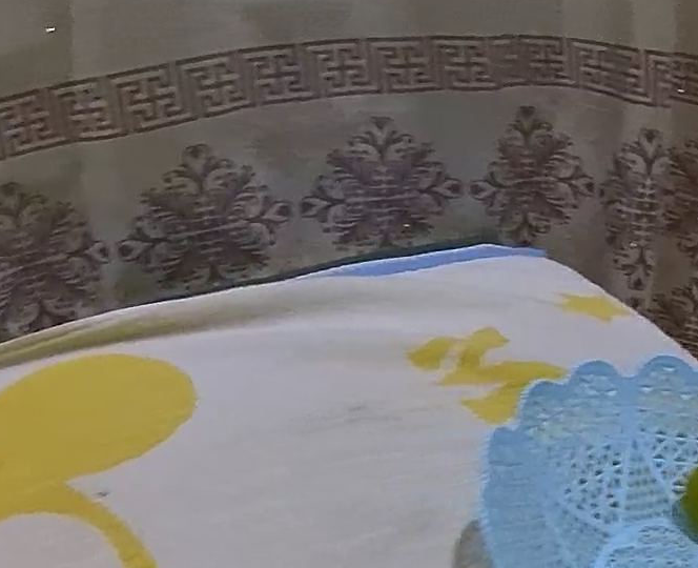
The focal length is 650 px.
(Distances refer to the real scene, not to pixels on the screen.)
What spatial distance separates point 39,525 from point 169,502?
0.070 meters

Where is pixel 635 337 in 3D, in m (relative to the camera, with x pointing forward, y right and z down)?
(0.407, 0.193, 0.028)

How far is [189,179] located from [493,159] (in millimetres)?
273

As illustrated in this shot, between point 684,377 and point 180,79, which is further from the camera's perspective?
point 180,79

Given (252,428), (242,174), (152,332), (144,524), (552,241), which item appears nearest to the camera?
(144,524)

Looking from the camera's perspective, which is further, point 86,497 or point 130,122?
point 130,122

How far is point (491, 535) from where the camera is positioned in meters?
0.194

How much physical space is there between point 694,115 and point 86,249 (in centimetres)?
56.6

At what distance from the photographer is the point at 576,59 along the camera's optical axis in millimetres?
567

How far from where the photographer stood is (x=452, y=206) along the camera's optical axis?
0.599m

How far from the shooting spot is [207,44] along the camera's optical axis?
46.8 cm

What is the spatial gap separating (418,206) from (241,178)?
0.543 feet

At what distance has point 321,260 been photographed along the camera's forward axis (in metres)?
0.588

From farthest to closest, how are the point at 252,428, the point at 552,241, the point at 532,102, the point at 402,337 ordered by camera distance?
the point at 552,241 → the point at 532,102 → the point at 402,337 → the point at 252,428

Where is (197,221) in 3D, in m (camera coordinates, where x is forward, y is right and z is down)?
(0.523, -0.123, -0.054)

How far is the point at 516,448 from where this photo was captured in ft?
0.818

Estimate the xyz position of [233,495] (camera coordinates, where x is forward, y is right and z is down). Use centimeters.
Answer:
(29.9, -5.6, 10.2)

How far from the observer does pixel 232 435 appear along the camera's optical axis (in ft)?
1.119

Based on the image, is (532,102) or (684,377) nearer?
(684,377)

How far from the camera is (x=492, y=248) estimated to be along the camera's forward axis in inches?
22.41

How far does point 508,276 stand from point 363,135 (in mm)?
172

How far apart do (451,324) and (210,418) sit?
16.2 cm

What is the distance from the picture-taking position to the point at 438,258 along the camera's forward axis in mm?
552
